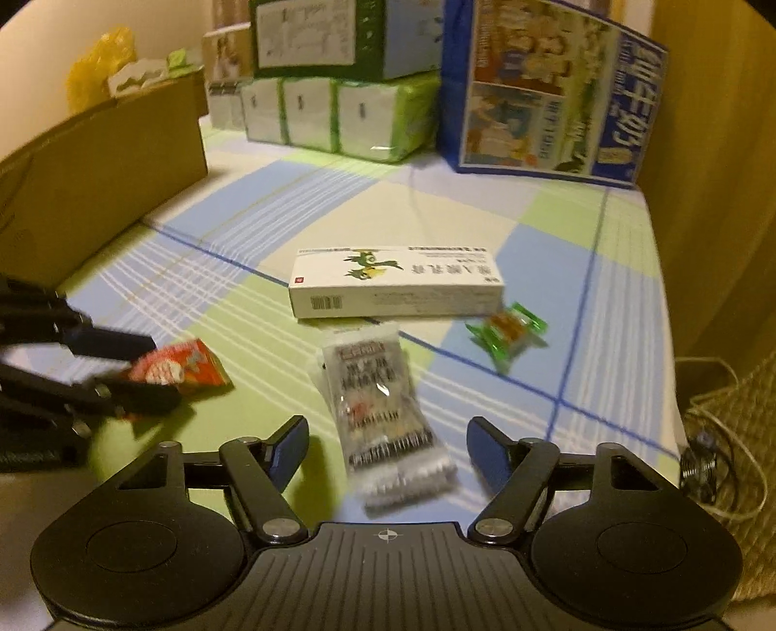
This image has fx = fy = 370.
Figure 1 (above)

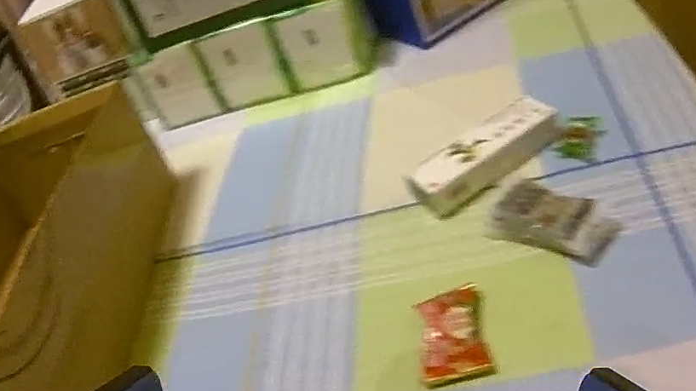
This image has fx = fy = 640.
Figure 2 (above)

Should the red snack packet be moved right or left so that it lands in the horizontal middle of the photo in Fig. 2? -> left
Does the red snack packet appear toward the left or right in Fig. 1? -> left
